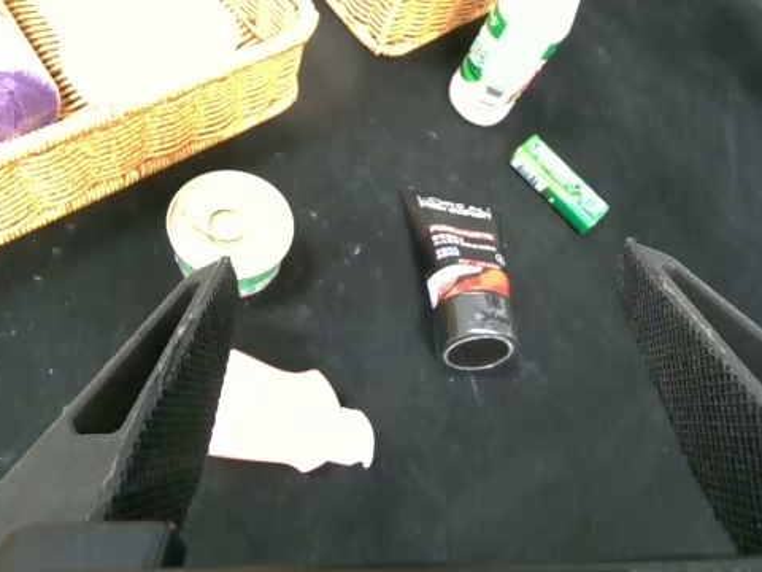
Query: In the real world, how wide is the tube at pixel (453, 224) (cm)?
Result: 5.0 cm
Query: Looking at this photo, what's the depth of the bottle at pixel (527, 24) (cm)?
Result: 32.8 cm
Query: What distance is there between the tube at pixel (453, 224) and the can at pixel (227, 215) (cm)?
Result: 14.2 cm
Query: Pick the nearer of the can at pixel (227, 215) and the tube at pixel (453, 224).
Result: the can
